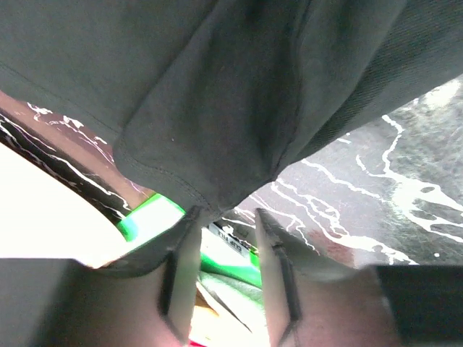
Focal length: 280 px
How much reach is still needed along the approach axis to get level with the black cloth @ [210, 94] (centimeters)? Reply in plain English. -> Still 2.6cm.
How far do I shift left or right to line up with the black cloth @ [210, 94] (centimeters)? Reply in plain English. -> It comes to 0.8cm to the left.
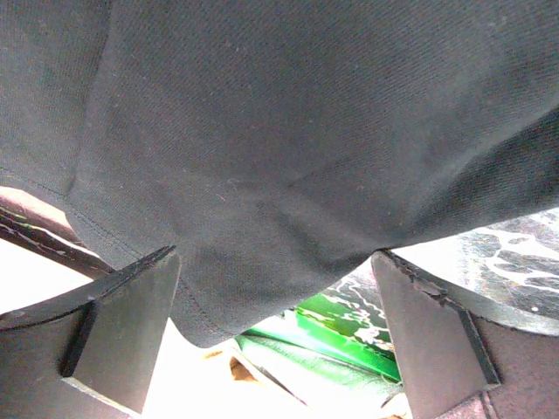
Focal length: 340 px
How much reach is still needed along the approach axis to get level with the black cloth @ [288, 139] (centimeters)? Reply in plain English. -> Still 1.1cm.
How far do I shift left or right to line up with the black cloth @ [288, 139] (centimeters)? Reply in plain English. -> It comes to 0.4cm to the right.
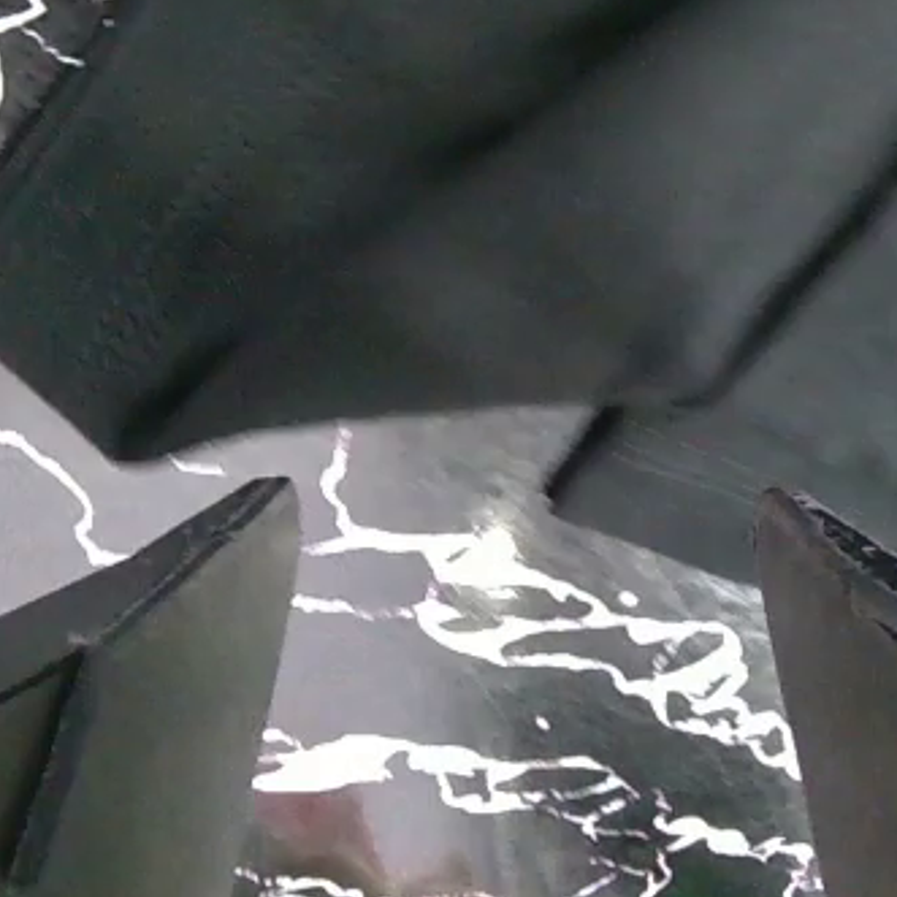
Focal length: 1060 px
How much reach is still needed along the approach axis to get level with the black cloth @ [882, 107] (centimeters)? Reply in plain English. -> Still 2.9cm.
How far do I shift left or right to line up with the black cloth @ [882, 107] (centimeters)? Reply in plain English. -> It comes to 4.4cm to the right.
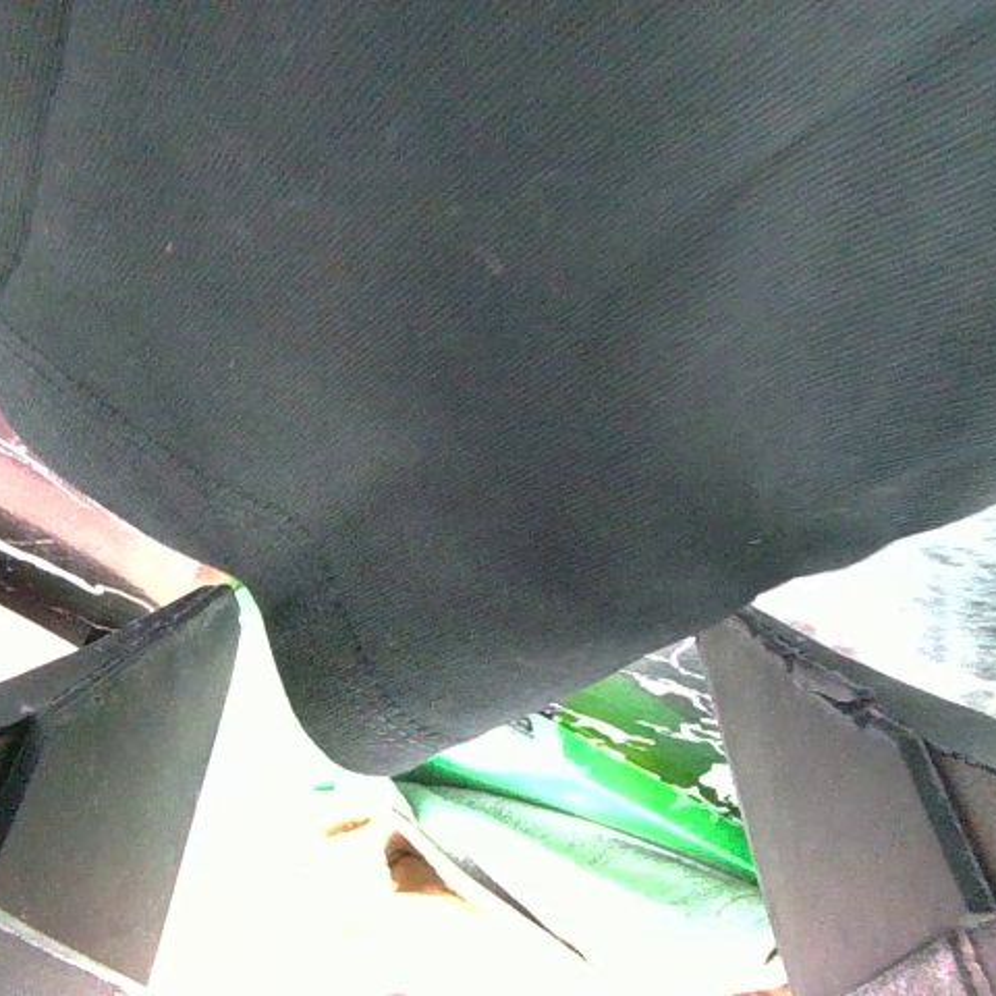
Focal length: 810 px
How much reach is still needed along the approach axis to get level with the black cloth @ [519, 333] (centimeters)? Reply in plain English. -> Still 1.2cm.
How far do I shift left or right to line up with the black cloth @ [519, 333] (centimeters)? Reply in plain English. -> It comes to 0.8cm to the right.
